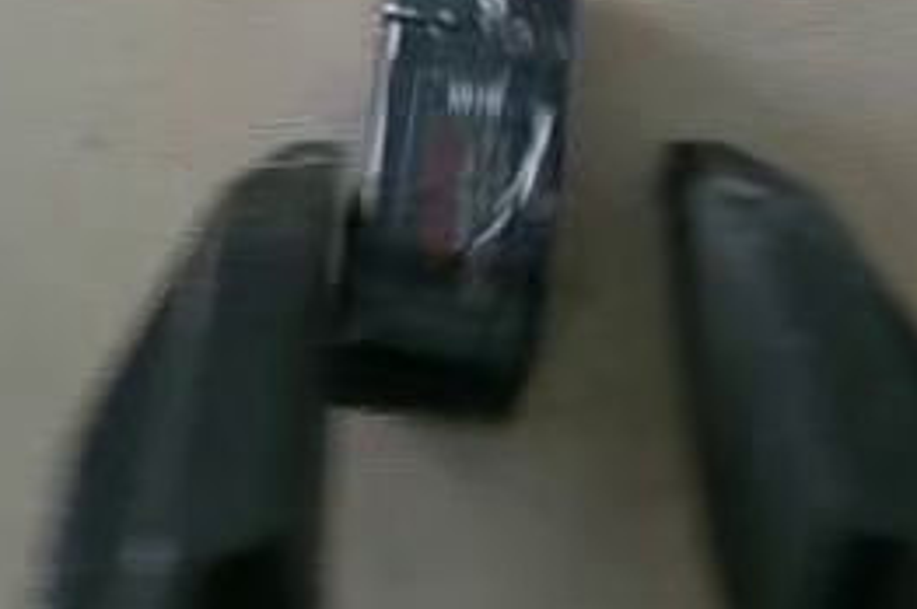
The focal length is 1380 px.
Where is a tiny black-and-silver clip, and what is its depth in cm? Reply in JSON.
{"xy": [470, 50], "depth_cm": 10.6}
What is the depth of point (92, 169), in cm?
12.4
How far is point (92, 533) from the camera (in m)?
0.077
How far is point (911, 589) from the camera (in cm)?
7.5
